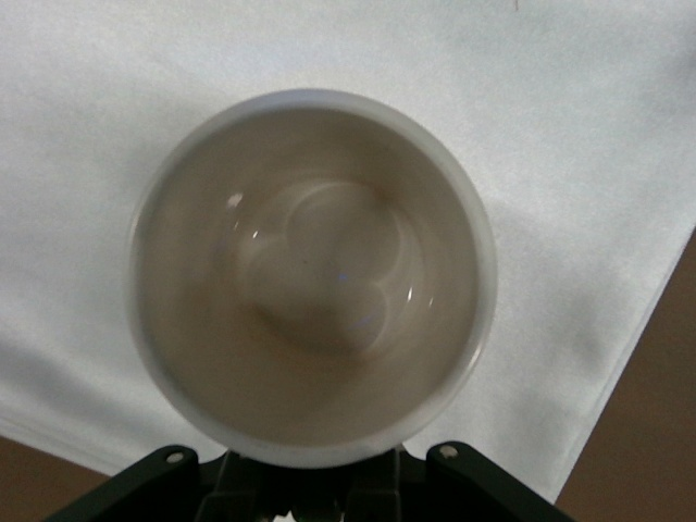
In three-dimensional space, how far apart are the surface at (226, 164) and the surface at (335, 164) (centimeters)?

4.6

In three-dimensional space, how far apart are the surface at (501, 412) and the surface at (611, 331) (centimeters)?

6.6

In three-dimensional space, how far apart are the surface at (153, 195) and the surface at (579, 232) (centimeters)?

18.1

I'm trying to figure out if the surface at (335, 164) or the surface at (501, 412) is closer to the camera. Which?

surface at (335, 164)

Give the depth of the surface at (413, 433) relative to the camera. (in centimeters)

12.2

Give the depth of the surface at (579, 232) relative to the camera. (in centimeters)

19.6

How far away does the surface at (226, 164) sit from the point where this was shot (centimeters)?

13.9

